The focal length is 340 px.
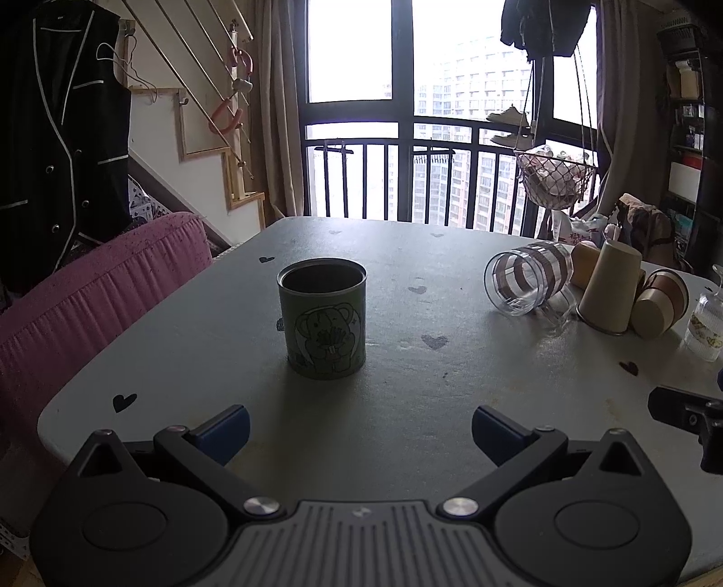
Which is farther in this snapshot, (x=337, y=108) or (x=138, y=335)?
(x=337, y=108)

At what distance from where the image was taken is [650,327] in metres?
0.309

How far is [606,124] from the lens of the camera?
125.7 cm

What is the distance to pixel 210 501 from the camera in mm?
58

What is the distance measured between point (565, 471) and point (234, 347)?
1.002ft

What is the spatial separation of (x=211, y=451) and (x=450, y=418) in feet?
0.618

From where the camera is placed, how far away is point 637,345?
31.4 cm

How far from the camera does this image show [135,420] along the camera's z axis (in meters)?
0.230

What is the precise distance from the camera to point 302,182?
2016mm

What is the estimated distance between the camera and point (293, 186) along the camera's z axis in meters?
1.943

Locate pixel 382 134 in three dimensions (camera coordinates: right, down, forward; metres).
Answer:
(0.136, -1.203, 1.838)

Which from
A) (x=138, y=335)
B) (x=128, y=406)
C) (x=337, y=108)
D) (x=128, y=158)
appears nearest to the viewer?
(x=128, y=406)

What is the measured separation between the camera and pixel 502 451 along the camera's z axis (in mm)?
106

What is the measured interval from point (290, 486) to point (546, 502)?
0.175 m

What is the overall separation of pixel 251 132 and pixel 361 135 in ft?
2.270

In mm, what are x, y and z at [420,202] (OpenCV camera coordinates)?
(374, -803, 2007)

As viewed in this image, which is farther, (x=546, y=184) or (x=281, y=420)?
(x=546, y=184)

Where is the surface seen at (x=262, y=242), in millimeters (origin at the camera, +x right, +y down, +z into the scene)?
(-182, -159, 591)

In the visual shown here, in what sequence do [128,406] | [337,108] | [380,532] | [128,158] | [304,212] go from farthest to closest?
[304,212] → [337,108] → [128,158] → [128,406] → [380,532]

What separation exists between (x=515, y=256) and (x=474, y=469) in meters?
0.256

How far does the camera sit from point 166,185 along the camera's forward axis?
82.3cm

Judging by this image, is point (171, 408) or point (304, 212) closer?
point (171, 408)

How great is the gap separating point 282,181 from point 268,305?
5.923 feet
